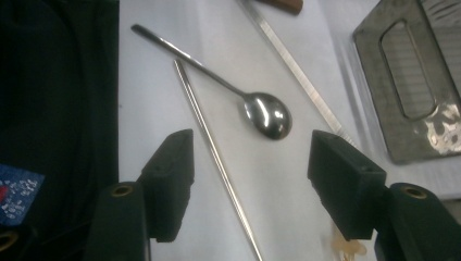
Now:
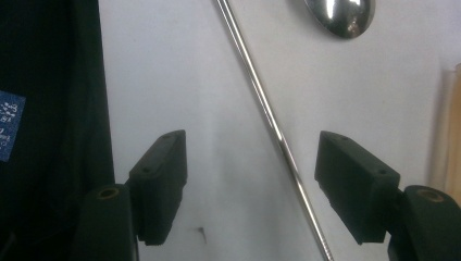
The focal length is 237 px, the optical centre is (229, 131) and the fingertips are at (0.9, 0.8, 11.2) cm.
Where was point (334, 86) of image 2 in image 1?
[271, 169]
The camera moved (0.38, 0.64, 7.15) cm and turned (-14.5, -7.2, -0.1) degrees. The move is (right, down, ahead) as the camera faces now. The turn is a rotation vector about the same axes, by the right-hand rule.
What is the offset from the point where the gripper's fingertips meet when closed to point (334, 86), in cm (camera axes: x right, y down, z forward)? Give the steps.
Same point in image 1: (271, 169)
Lens distortion: small
Corrected for the turn = (271, 169) rotated by (14.5, 7.2, 0.1) degrees = (302, 109)
Parallax in x = 302 - 334 = -32 px
Pixels from centre = 302 - 229 = 73 px
Depth = (focal length * move right - pixels from centre * move ahead) / parallax = (237 * 0.38 - 73 * 7.15) / (-32) = (90.06 - 521.95) / (-32) = -431.89 / (-32) = 13.5 cm
Right of the camera = (x - centre x) * depth / focal length = (334 - 229) * 13.5 / 237 = 6.0 cm
Down from the camera = (y - centre y) * depth / focal length = (86 - 131) * 13.5 / 237 = -2.6 cm
From the fingertips = (right, down, depth) - fingertips = (6.0, -2.6, 13.5) - (0.9, 0.8, 11.2) = (5.1, -3.4, 2.3) cm
Would closing now pinch that exact spot? no
